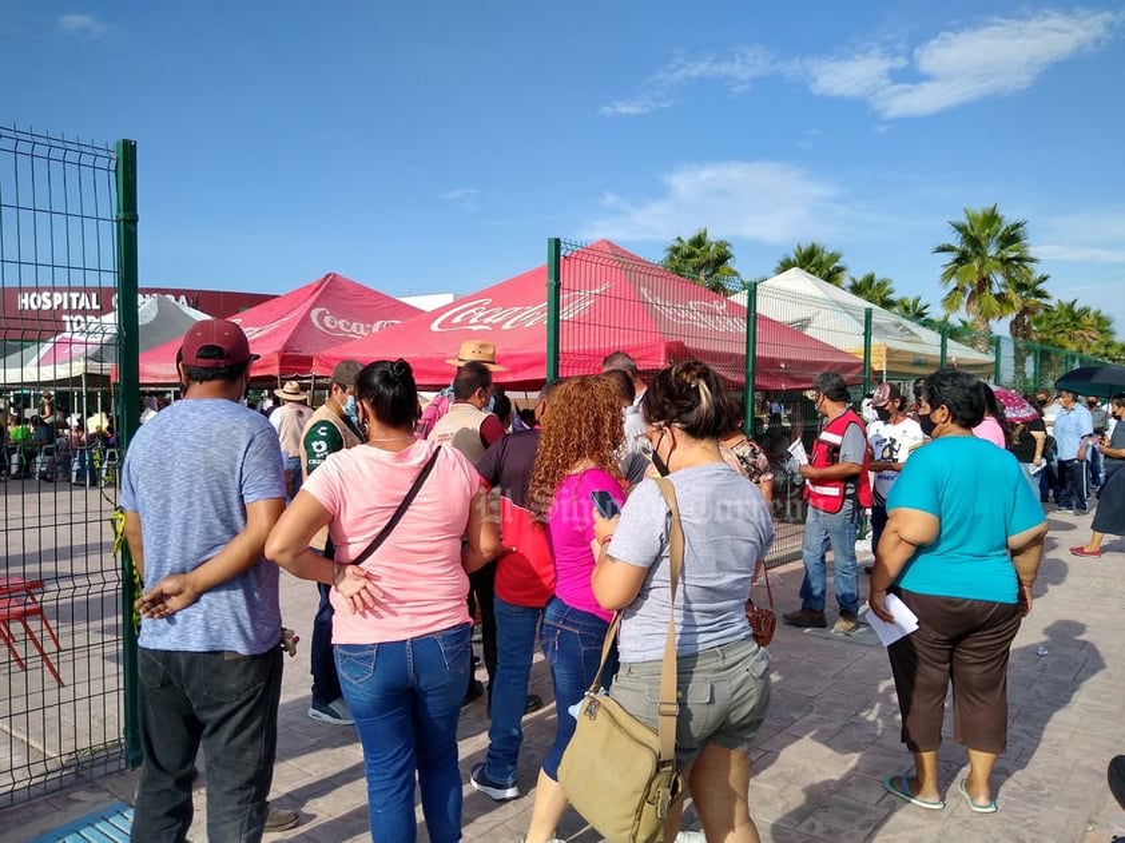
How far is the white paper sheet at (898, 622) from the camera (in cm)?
340.0
